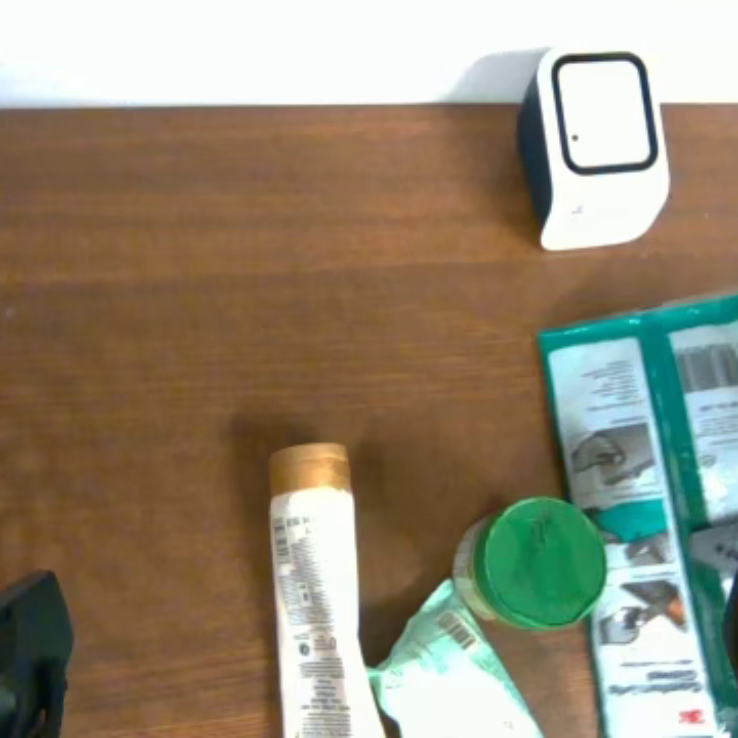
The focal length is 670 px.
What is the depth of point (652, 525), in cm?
41.7
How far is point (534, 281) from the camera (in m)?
0.501
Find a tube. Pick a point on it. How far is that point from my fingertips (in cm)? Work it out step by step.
Where the fingertips would meet: pixel (396, 606), depth ≈ 9.5 cm
Tube: pixel (329, 708), depth ≈ 34.9 cm
Forward = object depth - fingertip depth = 34.9 - 9.5 = 25.4 cm
Right of the fingertips ≈ -3.8 cm
Down from the fingertips ≈ 14.4 cm
Total distance = √(forward² + right² + down²) = √(25.4² + (-3.8)² + 14.4²) = 29.4 cm
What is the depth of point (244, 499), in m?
0.418
